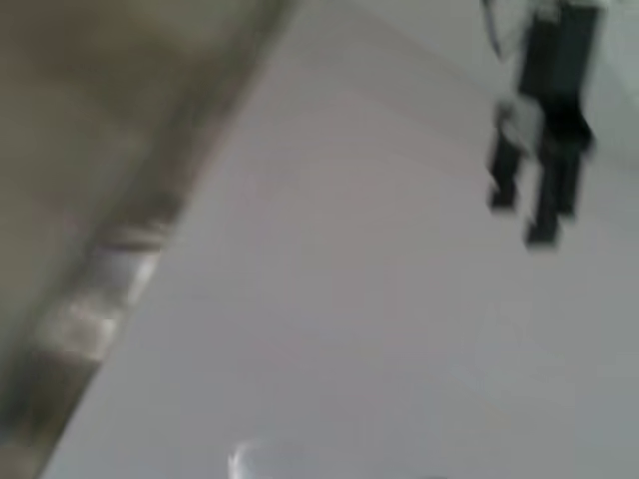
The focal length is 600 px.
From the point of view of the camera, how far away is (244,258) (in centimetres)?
47.3

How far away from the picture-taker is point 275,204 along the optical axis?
486 millimetres

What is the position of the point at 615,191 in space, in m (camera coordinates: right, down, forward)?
(0.284, -0.049, 0.599)

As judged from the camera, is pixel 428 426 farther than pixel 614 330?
No

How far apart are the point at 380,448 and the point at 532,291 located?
19.7cm

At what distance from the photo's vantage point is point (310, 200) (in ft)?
1.629

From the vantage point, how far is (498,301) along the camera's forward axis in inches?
20.97

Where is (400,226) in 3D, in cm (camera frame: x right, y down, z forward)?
(6.4, -1.3, 51.8)

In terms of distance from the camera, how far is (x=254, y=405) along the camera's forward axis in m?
0.456

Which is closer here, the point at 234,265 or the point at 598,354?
the point at 234,265

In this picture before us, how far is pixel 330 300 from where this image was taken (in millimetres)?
491

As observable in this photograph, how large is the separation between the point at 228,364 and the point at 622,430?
1.173 ft

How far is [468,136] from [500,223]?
84 millimetres

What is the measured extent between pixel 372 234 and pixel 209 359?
0.553 ft

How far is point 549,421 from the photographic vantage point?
52.3 centimetres

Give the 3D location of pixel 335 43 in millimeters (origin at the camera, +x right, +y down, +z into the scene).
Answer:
(8, -171, 526)

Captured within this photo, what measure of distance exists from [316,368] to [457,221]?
0.181m

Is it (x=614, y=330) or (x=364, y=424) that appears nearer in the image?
(x=364, y=424)

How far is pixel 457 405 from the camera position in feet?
1.642

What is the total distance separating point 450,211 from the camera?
1.749 feet

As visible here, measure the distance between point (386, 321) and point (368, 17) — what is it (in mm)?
267
